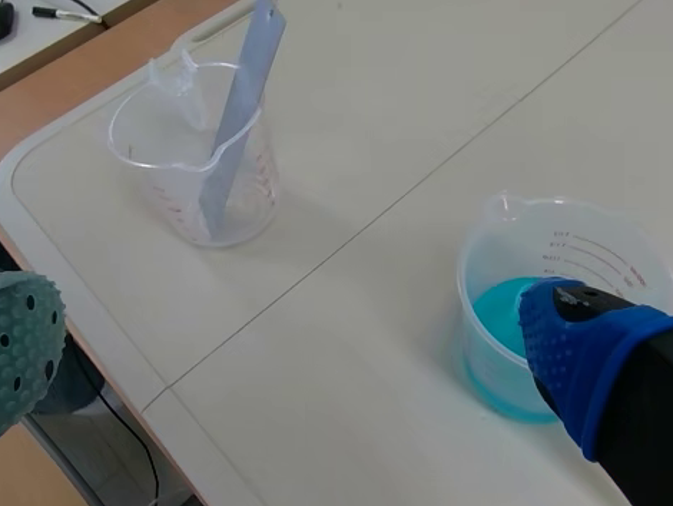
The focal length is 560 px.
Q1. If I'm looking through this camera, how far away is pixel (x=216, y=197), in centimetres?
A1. 32.9 centimetres

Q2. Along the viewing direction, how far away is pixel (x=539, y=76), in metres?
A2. 0.447 metres

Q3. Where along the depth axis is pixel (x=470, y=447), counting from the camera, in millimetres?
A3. 290 millimetres

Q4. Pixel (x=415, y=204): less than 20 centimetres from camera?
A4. no

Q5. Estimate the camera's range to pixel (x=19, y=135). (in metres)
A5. 0.806 metres

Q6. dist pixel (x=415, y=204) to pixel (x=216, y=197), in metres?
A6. 0.137 metres

